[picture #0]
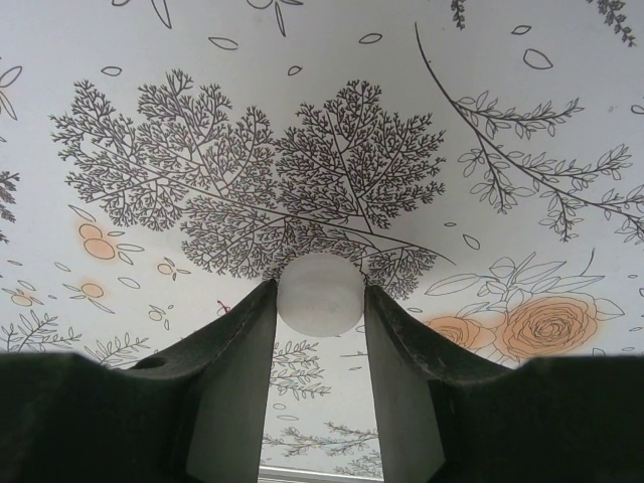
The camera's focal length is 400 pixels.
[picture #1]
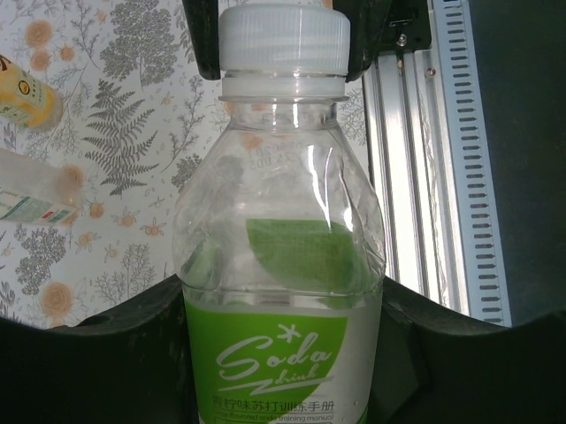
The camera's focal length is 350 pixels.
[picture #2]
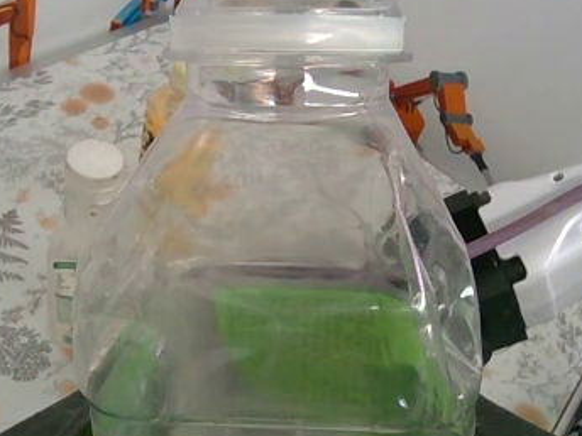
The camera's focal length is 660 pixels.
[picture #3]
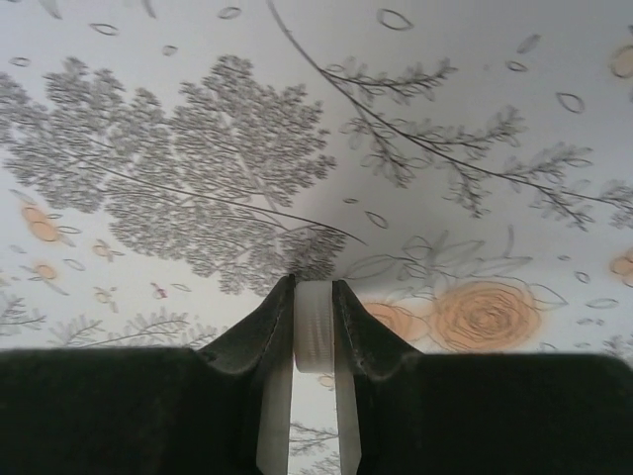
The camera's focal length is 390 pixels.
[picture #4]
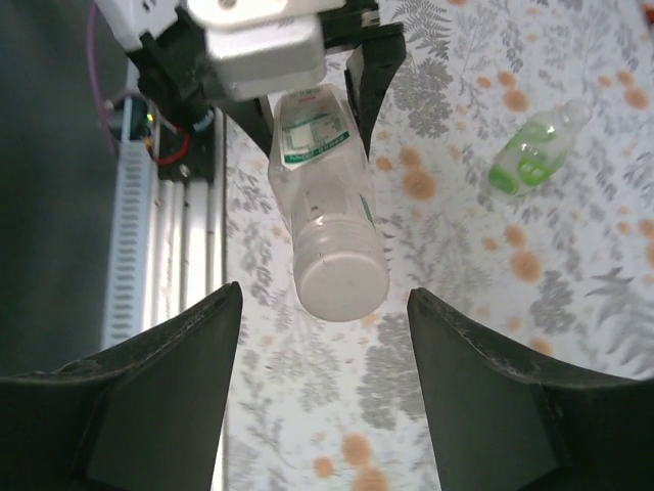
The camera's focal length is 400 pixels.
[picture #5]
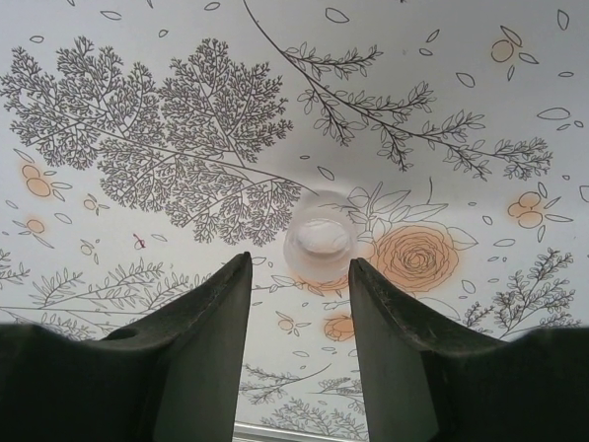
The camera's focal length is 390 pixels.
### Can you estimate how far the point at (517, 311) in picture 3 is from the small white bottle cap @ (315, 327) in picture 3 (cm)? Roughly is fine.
Approximately 8 centimetres

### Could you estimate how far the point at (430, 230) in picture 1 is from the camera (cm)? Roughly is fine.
Approximately 38 centimetres

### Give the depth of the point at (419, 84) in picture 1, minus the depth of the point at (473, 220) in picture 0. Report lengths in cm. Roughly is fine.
27 centimetres

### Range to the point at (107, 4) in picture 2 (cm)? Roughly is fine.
Approximately 91 centimetres

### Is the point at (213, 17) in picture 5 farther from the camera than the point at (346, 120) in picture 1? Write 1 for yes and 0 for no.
0

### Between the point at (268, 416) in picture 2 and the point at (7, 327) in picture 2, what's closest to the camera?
The point at (268, 416) in picture 2

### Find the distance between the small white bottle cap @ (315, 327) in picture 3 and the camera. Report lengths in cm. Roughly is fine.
Approximately 14 centimetres

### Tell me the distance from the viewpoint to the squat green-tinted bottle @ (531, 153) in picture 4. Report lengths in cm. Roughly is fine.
Approximately 45 centimetres

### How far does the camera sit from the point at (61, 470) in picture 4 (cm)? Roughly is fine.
Approximately 6 centimetres

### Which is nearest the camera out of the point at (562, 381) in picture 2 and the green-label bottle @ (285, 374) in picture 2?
The green-label bottle @ (285, 374) in picture 2

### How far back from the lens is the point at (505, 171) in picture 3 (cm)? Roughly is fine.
Approximately 12 centimetres

